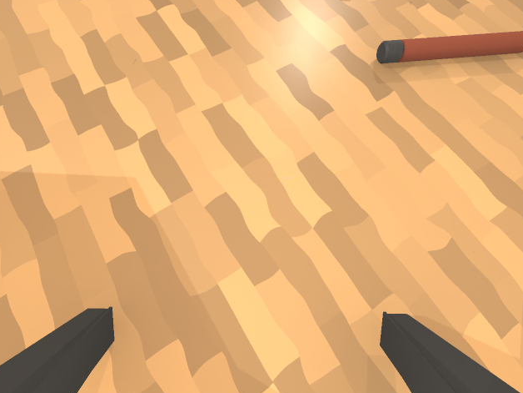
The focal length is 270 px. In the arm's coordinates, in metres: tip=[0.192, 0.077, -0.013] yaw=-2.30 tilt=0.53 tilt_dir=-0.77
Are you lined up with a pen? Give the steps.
Pen: at (457, 46)
Spot straight below the gripper: (246, 325)
Error right in the image ≈ 0.104 m
Error up in the image ≈ 0.131 m
Image right, in the arm's axes = (cos(yaw), sin(yaw)) = (cos(-2.30), sin(-2.30)) = (-0.666, -0.746)
Image up, in the arm's axes = (-sin(yaw), cos(yaw)) = (0.746, -0.666)
Move = error right × image right + error up × image up = 0.104 × (-0.666, -0.746) + 0.131 × (0.746, -0.666) = (0.028, -0.165) m
Goal = tip + move = (0.192, 0.077) + (0.028, -0.165) = (0.220, -0.088) m
Distance to move = √(0.028² + (-0.165)²) = 0.167 m
Lined up (within 0.02 m)? 0.167 ≥ 0.02, so no
